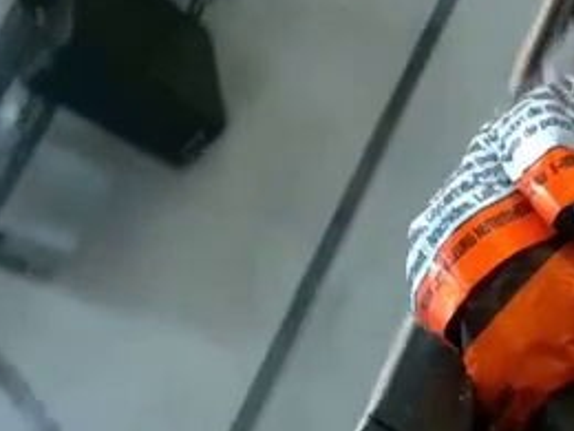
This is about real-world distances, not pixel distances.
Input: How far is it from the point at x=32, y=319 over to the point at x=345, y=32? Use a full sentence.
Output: Measured in 3D, the distance from the point at x=32, y=319 to the point at x=345, y=32 is 1.72 m.
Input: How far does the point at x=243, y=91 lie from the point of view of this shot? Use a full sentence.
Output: The point at x=243, y=91 lies at roughly 2.64 m from the camera.
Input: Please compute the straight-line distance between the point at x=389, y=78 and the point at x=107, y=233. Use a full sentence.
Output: distance from the point at x=389, y=78 to the point at x=107, y=233 is roughly 1.37 m
